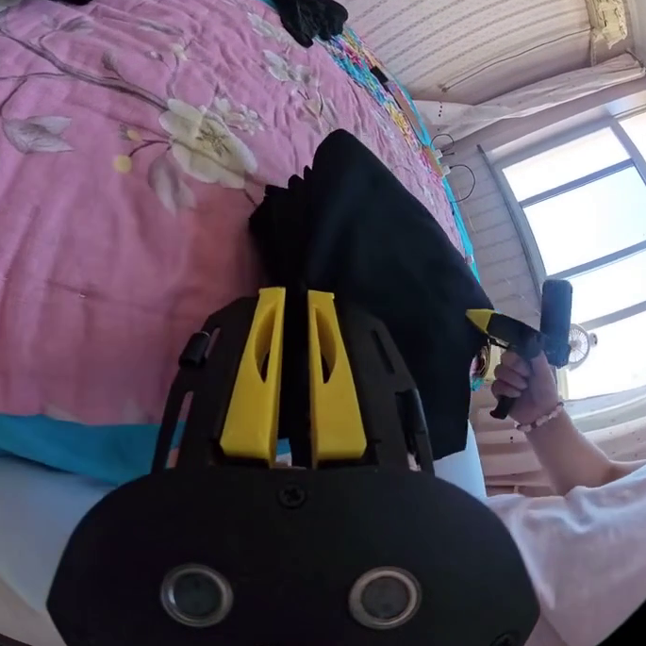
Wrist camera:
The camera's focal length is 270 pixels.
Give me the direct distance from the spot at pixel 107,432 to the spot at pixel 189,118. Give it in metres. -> about 0.268 m
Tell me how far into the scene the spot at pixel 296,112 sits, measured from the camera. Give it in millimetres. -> about 352 mm
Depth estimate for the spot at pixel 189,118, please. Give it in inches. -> about 7.0 in
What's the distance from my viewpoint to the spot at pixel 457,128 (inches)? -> about 68.3 in
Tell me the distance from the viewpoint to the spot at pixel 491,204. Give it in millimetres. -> about 1779 mm
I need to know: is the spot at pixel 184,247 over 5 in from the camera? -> yep
